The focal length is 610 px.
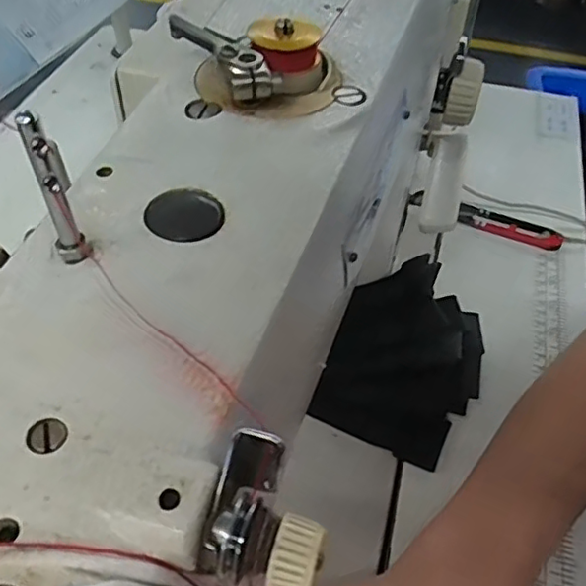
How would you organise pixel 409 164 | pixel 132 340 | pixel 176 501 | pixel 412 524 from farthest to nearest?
pixel 409 164 → pixel 412 524 → pixel 132 340 → pixel 176 501

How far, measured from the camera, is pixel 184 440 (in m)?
0.123

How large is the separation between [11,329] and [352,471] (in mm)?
252

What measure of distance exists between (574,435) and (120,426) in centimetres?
25.8

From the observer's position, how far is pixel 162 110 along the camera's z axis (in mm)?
199

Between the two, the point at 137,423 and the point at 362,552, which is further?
the point at 362,552

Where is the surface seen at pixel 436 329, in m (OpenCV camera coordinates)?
(0.091, 0.023, 0.382)

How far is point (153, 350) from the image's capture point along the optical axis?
0.133 metres

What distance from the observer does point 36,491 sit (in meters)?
0.110

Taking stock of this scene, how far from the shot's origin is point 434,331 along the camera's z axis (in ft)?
1.245

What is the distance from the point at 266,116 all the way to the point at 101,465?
12.2 cm

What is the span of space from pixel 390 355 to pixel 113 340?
0.832 feet

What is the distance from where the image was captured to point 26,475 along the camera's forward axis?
112mm

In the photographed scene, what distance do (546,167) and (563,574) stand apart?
393mm

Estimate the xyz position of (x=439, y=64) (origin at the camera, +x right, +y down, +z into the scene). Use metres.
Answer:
(0.091, -0.141, 0.375)

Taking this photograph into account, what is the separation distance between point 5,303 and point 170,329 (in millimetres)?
42

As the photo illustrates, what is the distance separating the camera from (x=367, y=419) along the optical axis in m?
0.360

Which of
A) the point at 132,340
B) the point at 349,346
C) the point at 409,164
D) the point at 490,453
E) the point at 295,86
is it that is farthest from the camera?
the point at 409,164

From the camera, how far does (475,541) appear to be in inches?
10.71

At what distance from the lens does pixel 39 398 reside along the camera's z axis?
123mm

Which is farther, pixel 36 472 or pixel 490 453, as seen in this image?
pixel 490 453

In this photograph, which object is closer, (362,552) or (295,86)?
(295,86)

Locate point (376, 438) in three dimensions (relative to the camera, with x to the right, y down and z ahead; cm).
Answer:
(4.9, 8.6, 35.8)
